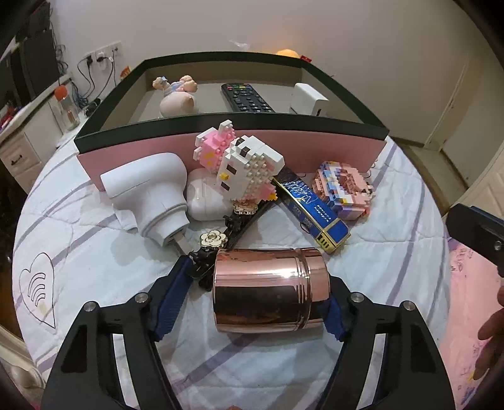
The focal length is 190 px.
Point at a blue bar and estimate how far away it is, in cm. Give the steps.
Location: (311, 211)
Opposite edges: (299, 222), (321, 200)
Span in pixels = √((321 - 299)² + (222 - 200)²) = 31 px
True span ≈ 2.4 cm
Depth = focal length × true span / span in pixels = 190 × 2.4 / 31 = 14.7 cm
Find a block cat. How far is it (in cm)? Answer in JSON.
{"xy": [242, 170], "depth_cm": 10.2}
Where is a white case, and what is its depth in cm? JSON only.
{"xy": [208, 202], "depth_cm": 12.7}
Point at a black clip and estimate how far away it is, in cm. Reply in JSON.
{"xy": [206, 258], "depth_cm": 10.9}
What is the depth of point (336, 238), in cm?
12.4
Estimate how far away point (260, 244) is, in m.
0.131
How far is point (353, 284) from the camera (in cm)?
11.7
